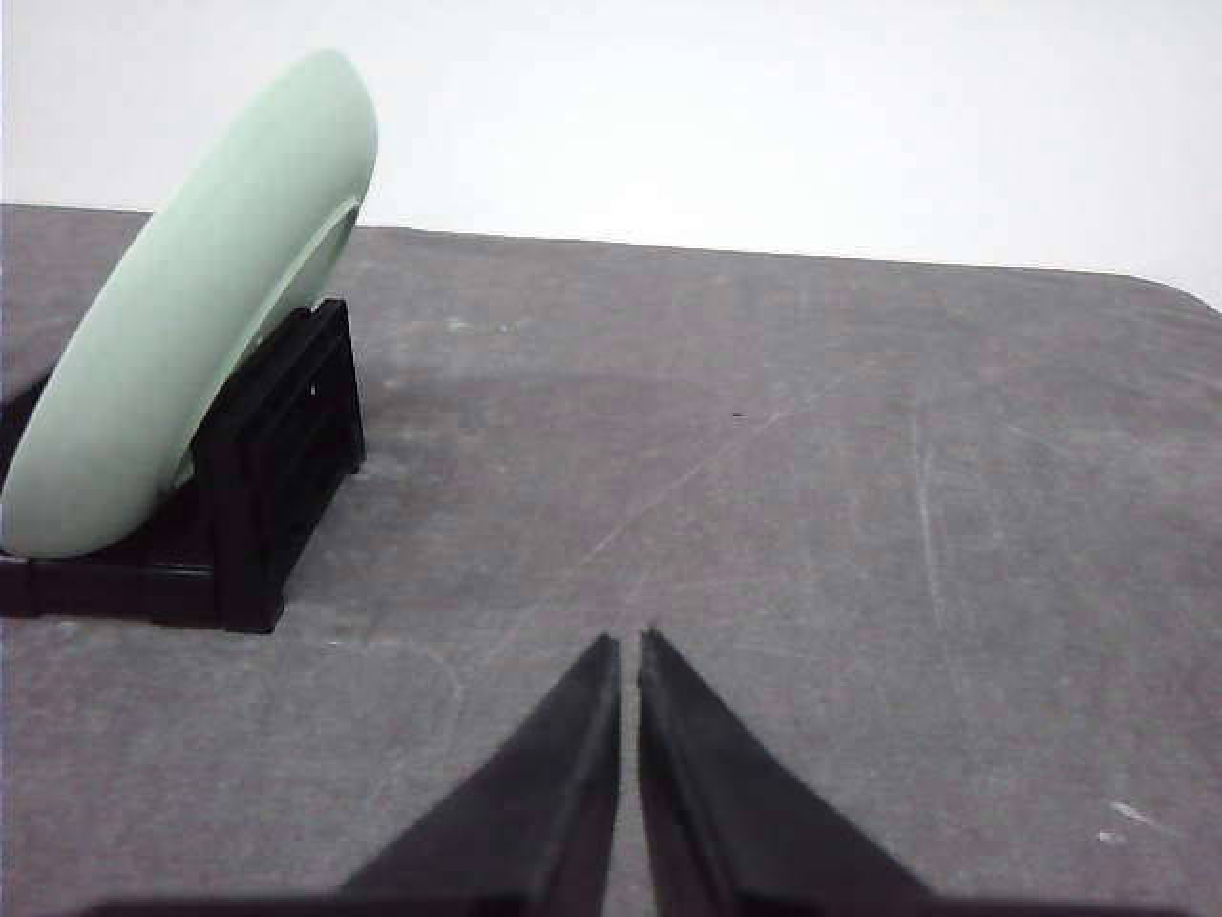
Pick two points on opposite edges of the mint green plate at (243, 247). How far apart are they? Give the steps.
True size ≈ 18.0 cm
Opposite edges: (18, 554), (362, 84)
Apparent size = √((362 − 18)² + (554 − 84)²) = 582 px
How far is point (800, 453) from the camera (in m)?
0.44
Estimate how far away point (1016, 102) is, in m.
0.66
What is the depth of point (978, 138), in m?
0.68
